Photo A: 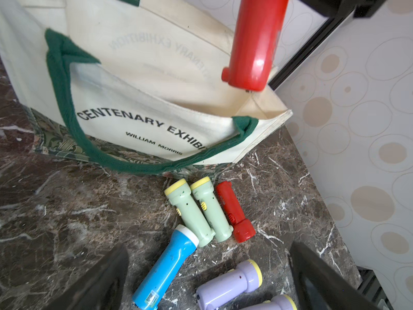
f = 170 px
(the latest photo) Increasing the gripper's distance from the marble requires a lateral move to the right.
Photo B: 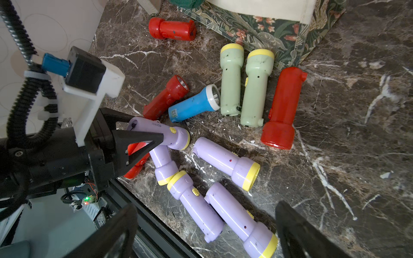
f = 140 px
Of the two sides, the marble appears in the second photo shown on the right.
